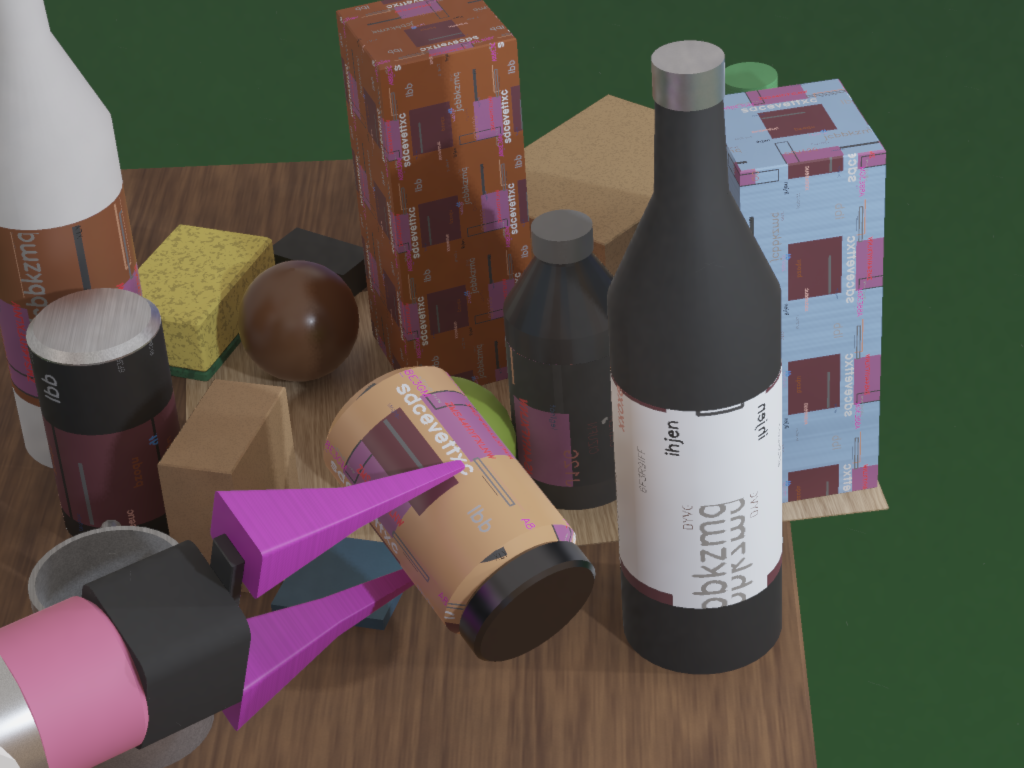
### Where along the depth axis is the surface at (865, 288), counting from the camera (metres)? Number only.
1.19

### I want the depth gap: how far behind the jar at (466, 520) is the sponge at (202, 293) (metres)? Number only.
0.36

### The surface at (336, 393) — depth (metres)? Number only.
1.36

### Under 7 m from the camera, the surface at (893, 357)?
Yes

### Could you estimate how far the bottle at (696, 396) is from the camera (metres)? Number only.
1.06

